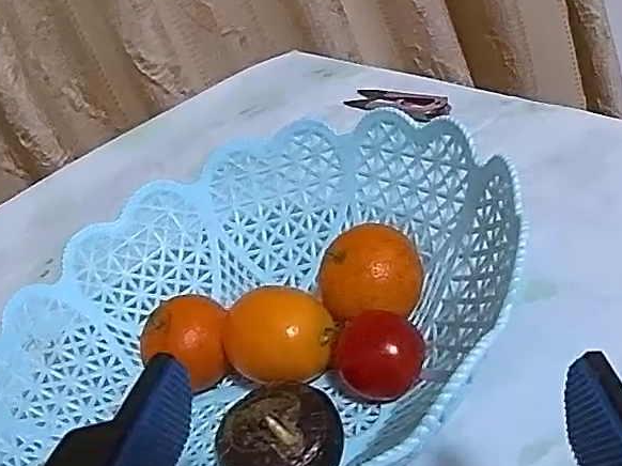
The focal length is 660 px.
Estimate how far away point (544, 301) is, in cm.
22.4
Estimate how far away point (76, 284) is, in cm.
27.1
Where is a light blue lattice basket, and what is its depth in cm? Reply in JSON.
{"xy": [263, 212], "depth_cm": 29.7}
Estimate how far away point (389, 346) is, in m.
0.200
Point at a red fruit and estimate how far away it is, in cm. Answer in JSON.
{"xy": [382, 352], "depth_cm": 20.0}
